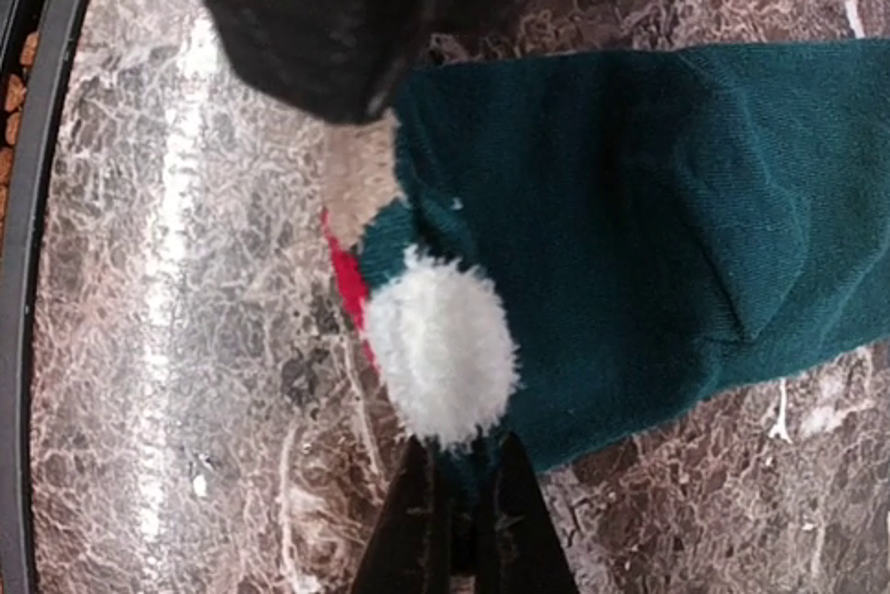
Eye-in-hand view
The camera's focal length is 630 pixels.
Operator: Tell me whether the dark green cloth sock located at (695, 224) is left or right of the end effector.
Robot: Right.
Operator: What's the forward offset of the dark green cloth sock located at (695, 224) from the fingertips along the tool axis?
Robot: Roughly 51 mm.
